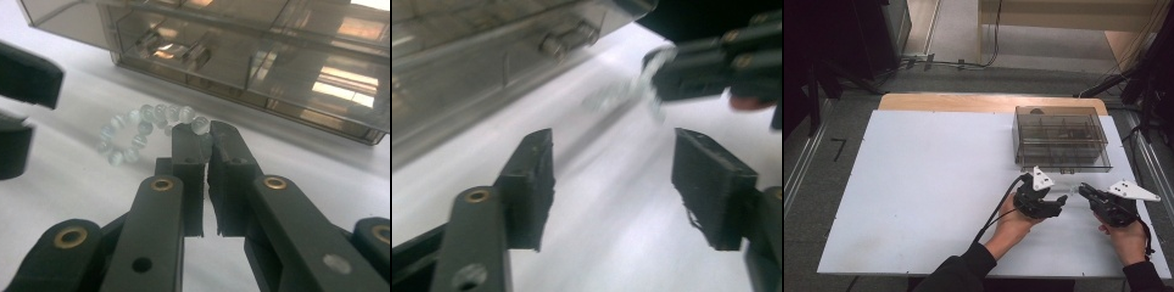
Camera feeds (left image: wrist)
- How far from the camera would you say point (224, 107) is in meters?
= 0.219
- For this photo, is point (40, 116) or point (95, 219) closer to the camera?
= point (95, 219)
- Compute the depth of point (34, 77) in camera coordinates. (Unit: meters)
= 0.123
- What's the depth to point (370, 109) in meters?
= 0.105
